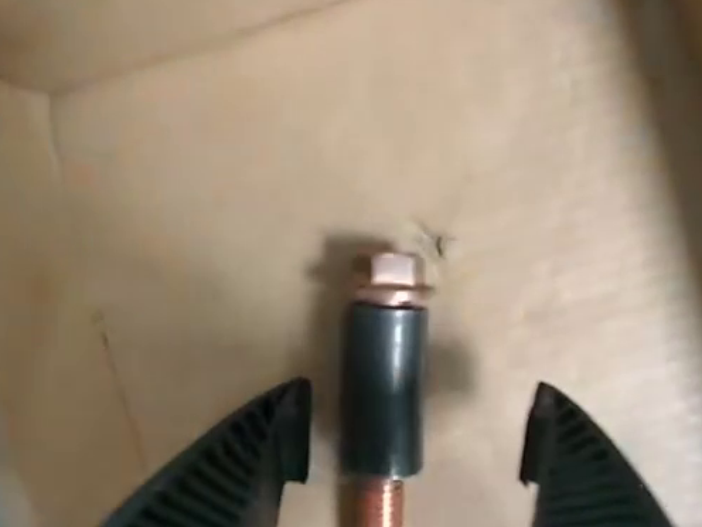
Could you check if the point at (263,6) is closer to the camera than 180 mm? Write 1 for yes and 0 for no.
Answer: 1
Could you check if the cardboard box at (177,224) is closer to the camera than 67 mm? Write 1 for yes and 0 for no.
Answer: 0
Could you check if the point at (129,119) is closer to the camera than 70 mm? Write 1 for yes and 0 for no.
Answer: 0
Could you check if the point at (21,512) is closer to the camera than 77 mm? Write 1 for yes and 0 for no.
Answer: 0
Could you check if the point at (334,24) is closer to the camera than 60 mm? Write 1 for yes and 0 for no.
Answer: 0
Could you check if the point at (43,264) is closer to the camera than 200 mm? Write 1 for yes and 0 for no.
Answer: 1
